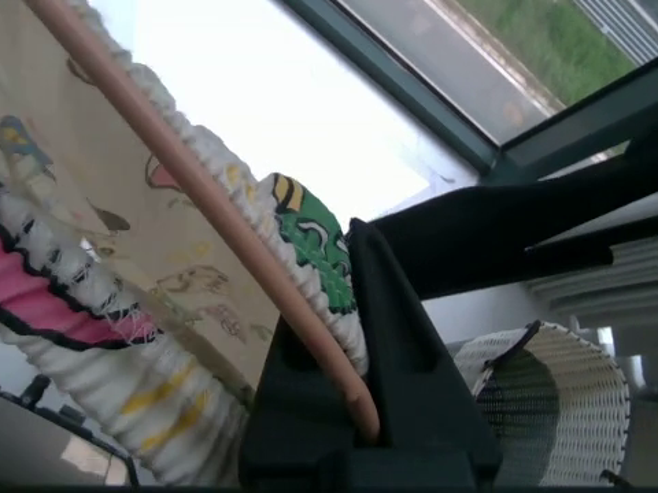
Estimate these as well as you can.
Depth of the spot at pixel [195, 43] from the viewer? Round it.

0.93 m

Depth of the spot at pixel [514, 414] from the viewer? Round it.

1.72 m

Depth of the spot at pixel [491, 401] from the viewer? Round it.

1.80 m

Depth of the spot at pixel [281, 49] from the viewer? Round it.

1.00 m

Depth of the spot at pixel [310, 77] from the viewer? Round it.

1.02 m

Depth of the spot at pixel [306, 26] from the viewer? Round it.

1.04 m

